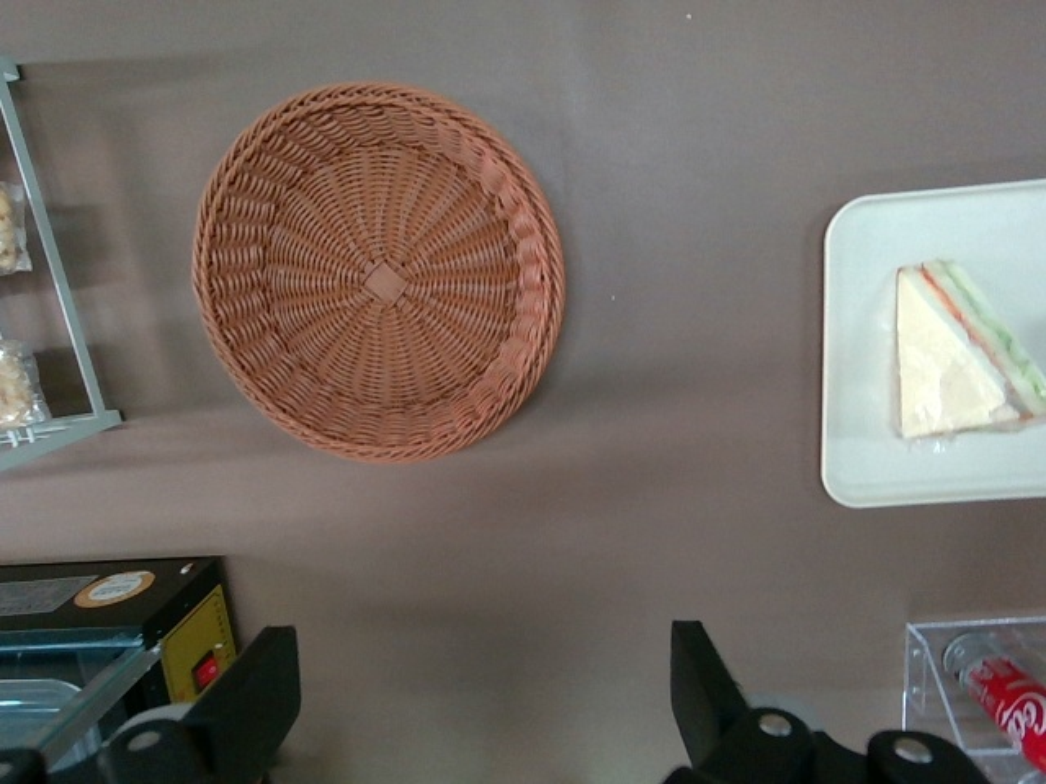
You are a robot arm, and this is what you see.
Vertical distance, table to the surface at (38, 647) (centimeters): 12.2
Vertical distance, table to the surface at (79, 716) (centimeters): 18.7
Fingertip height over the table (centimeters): 40.1
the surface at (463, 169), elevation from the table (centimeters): 1.6
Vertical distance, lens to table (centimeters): 54.7
